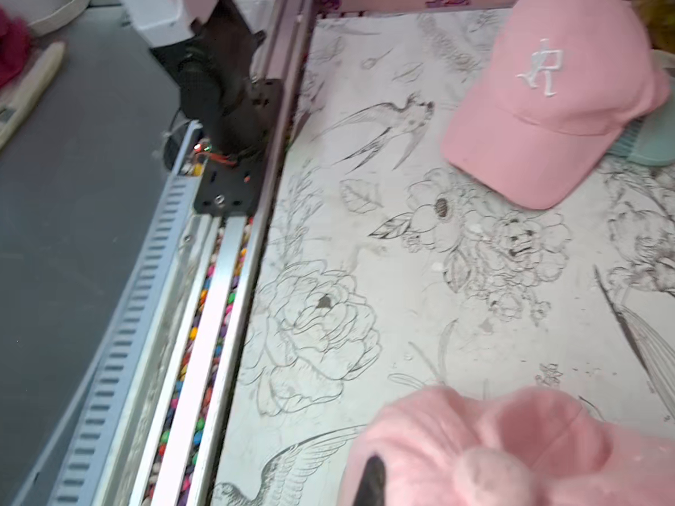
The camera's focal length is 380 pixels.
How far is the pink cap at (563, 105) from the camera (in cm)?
39.0
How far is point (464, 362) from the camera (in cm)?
33.8
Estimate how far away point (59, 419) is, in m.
0.34
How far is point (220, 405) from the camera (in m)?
0.34
